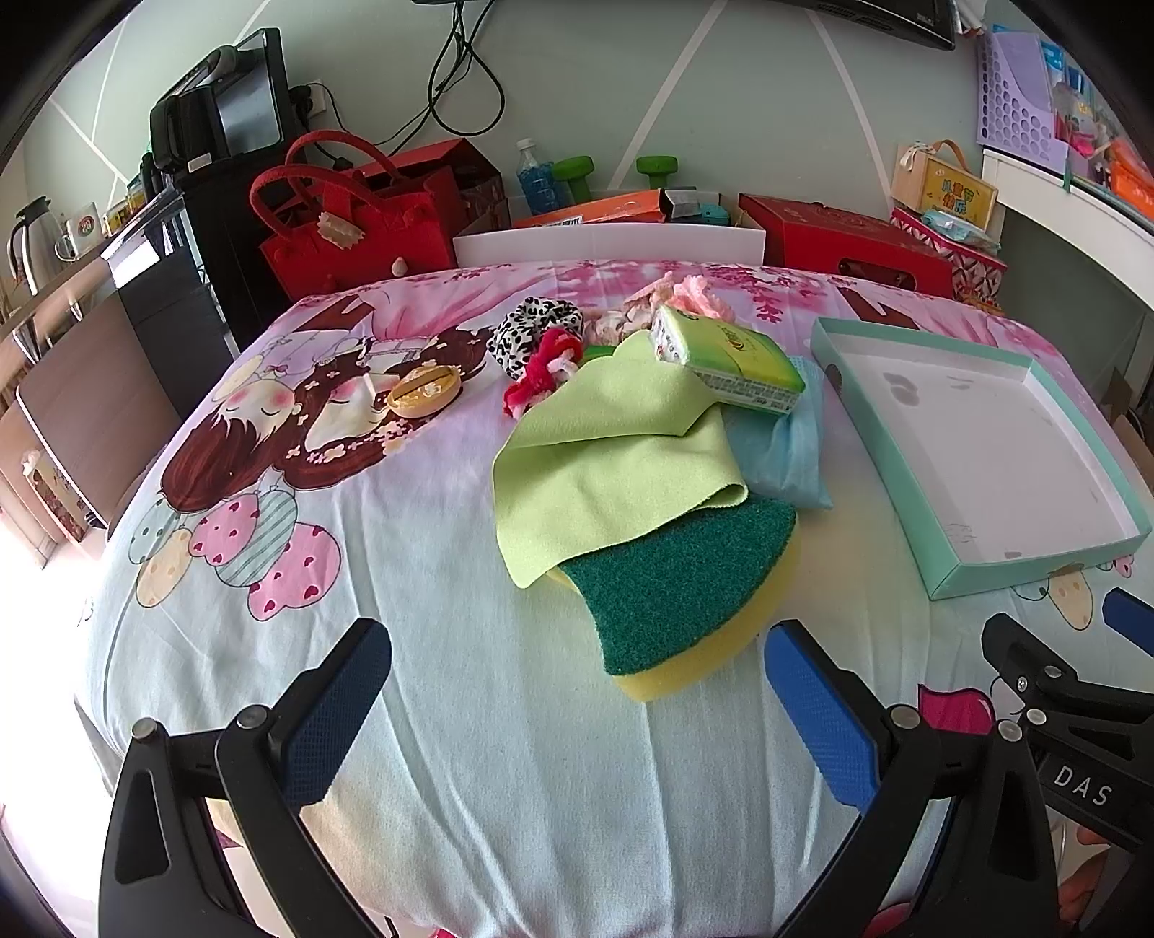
If a function returns true when its first argument is nearer the camera, does `check(the gold round compact at (424, 389), the blue face mask at (782, 448))` return true? Answer: no
If the blue face mask at (782, 448) were spun around to face directly away from the gold round compact at (424, 389), which side of the picture would it be facing, right or left? Answer: right
Someone named the side of the leopard scrunchie at (530, 329) that the blue face mask at (782, 448) is on and got it wrong. Which side did they name, left or right? Answer: left
After a 90-degree clockwise rotation of the image, is the gold round compact at (424, 389) positioned below or above the green tissue pack at (729, 356)? Answer: above
